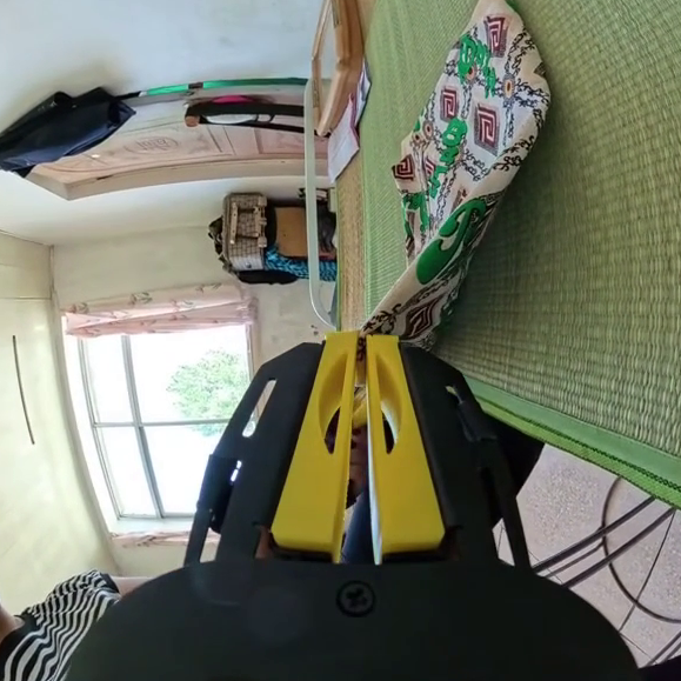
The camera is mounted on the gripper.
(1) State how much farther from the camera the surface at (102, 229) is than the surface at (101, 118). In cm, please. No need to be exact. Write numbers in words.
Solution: one hundred seventy-four centimetres
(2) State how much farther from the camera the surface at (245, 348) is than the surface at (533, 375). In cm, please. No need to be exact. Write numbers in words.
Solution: three hundred twenty centimetres
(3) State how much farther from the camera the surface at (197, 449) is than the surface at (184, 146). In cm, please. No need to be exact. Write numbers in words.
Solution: one hundred eighty-three centimetres
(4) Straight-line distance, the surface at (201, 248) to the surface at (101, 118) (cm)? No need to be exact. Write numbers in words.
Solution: two hundred thirteen centimetres
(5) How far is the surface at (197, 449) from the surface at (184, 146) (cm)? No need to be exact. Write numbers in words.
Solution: three hundred twenty-seven centimetres
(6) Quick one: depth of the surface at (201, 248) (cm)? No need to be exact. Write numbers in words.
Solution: three hundred twenty centimetres
